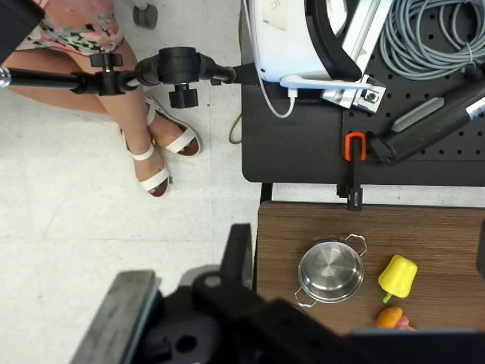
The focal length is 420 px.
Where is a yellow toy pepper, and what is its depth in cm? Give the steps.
Pixel: (396, 277)
Opposite edges: (380, 274), (411, 286)
Size in pixels = sqrt((411 - 380)^2 + (286 - 274)^2) = 33 px
Actual size ≈ 4.9 cm
Depth = focal length * actual size / size in pixels = 420 * 4.9 / 33 = 62.4 cm
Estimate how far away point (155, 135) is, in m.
1.274
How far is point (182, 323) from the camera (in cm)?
10.3
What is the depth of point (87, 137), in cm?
138.0
